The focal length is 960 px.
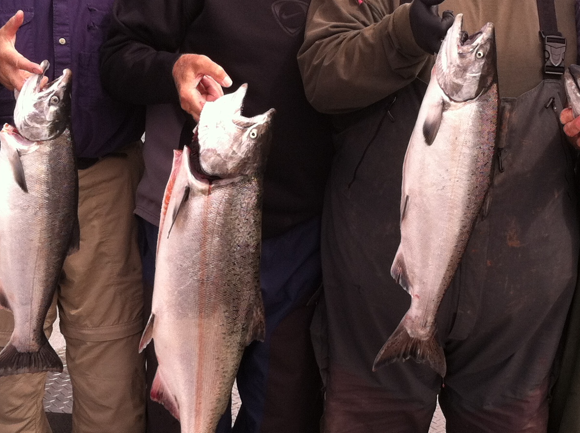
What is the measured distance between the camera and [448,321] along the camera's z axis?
135 inches

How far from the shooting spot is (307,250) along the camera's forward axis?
3.76 meters

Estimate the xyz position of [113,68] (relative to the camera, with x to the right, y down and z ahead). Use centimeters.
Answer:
(-65, -54, 357)

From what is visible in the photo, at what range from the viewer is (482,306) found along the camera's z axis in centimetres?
340

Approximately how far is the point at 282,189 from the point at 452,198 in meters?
0.79

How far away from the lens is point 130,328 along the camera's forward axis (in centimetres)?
405

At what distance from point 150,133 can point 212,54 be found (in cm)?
44

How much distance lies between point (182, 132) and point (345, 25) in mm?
796

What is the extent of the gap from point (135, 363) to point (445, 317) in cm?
141

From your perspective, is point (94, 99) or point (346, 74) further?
point (94, 99)

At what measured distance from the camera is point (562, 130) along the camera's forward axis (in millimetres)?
3357

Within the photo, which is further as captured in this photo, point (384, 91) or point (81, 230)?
point (81, 230)

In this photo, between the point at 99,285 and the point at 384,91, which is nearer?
the point at 384,91

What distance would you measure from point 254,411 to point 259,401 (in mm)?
53

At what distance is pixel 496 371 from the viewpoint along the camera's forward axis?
3.50m

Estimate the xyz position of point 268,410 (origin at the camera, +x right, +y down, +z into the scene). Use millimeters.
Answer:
(-86, 786, 3858)

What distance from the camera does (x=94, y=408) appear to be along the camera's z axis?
404 centimetres

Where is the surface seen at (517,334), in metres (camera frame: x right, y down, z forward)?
(0.83, 0.43, 3.43)

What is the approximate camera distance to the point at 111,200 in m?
3.96

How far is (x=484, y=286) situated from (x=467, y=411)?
532mm

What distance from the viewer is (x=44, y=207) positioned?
11.6ft
